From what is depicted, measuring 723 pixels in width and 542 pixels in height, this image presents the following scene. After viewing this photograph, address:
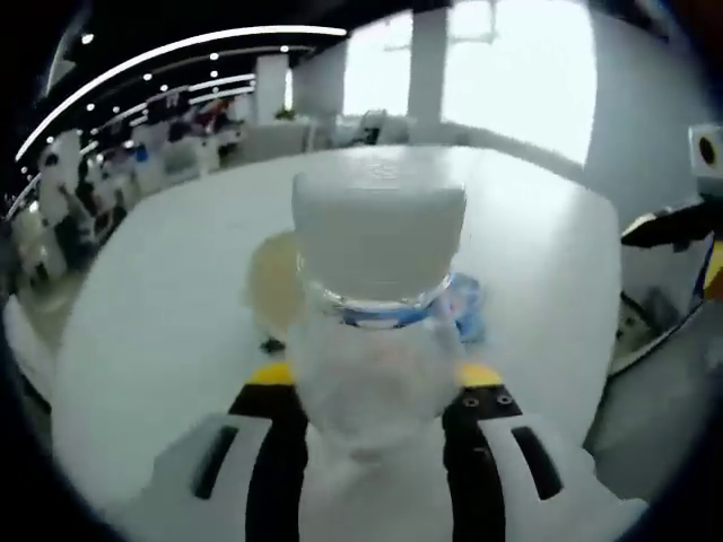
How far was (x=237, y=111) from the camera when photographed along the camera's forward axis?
13.240 ft

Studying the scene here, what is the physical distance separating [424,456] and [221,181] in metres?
0.87

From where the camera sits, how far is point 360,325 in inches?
2.64

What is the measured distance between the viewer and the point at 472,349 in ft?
0.69

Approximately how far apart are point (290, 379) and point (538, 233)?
541 millimetres

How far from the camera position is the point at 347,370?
6.7 cm

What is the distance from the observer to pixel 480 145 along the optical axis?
7.009ft

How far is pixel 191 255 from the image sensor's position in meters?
0.32

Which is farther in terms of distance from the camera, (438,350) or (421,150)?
(421,150)

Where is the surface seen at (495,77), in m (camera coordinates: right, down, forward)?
(1.289, -1.932, 1.657)

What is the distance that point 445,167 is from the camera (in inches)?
32.47

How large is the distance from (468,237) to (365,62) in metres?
4.31

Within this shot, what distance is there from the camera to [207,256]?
0.32 meters

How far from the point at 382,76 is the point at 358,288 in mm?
4142

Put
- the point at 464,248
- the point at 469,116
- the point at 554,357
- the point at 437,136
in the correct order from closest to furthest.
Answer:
1. the point at 554,357
2. the point at 464,248
3. the point at 469,116
4. the point at 437,136

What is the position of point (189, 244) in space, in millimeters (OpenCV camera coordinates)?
(-329, -36, 343)

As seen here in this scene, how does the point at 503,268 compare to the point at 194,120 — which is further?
the point at 194,120
